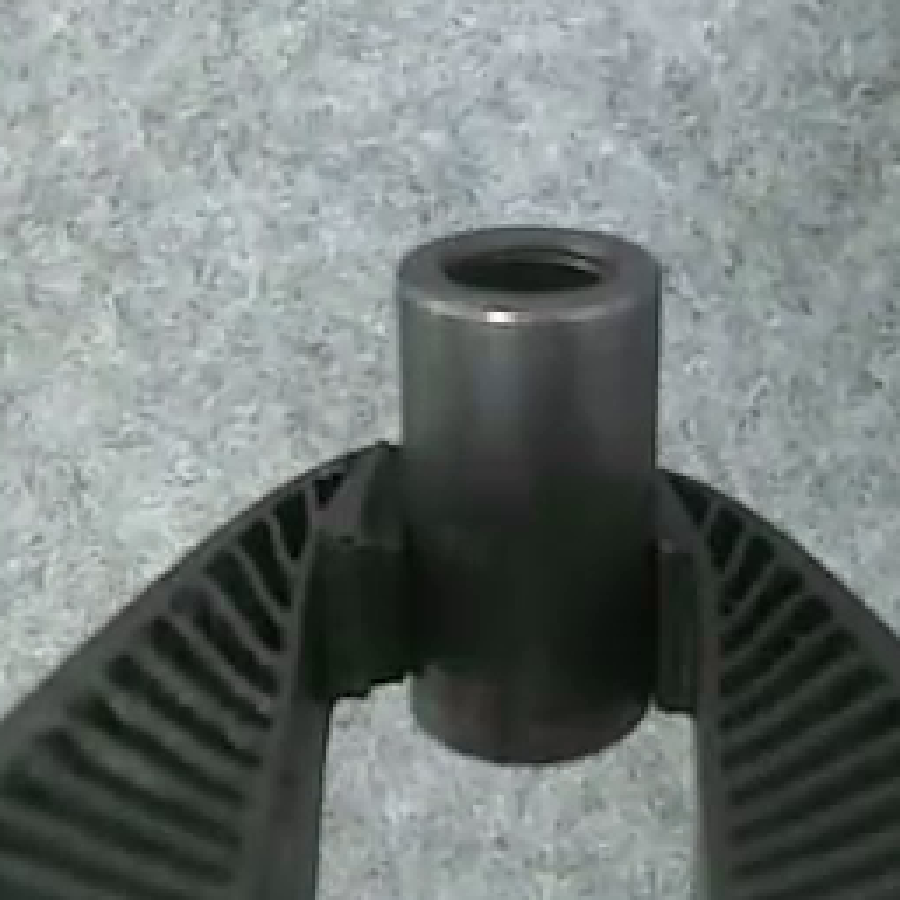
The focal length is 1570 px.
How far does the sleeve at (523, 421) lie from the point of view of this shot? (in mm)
roughly 116 mm
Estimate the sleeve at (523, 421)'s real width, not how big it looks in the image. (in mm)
roughly 19 mm
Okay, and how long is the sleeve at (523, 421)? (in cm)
roughly 4.2 cm
